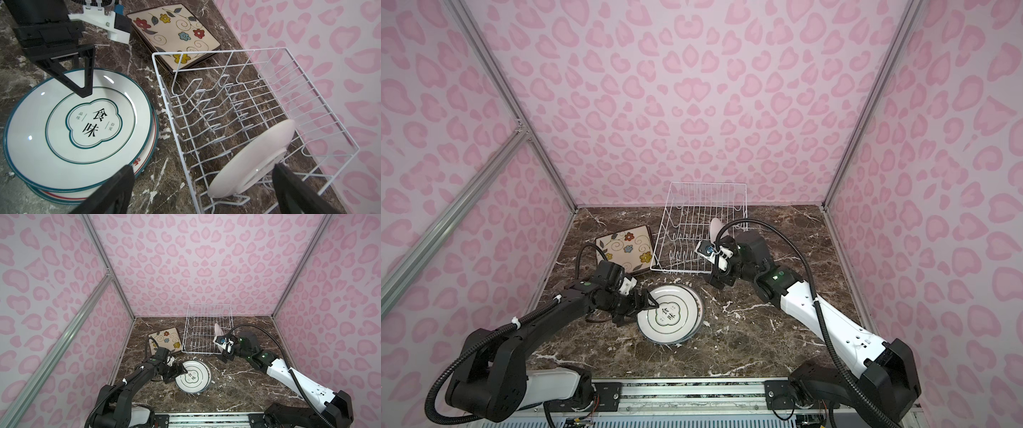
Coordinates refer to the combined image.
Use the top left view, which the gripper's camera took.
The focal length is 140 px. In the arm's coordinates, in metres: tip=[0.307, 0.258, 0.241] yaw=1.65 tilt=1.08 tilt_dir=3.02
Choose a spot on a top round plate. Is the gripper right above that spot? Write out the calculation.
Top round plate: at (77, 125)
Going straight down, the gripper lands at: (160, 184)
Gap right in the image ≈ -0.163 m
Gap up in the image ≈ 0.080 m
Image right, in the arm's axes = (cos(yaw), sin(yaw)) = (cos(1.65), sin(1.65)) = (-0.079, 0.997)
Image up, in the arm's axes = (-sin(yaw), cos(yaw)) = (-0.997, -0.079)
Move = gap right × image right + gap up × image up = -0.163 × (-0.079, 0.997) + 0.080 × (-0.997, -0.079) = (-0.067, -0.169) m
New position = tip + move = (0.307, 0.258) + (-0.067, -0.169) = (0.240, 0.089) m
Distance to move = √((-0.067)² + (-0.169)²) = 0.182 m
Lined up (within 0.02 m)? 0.182 ≥ 0.02, so no
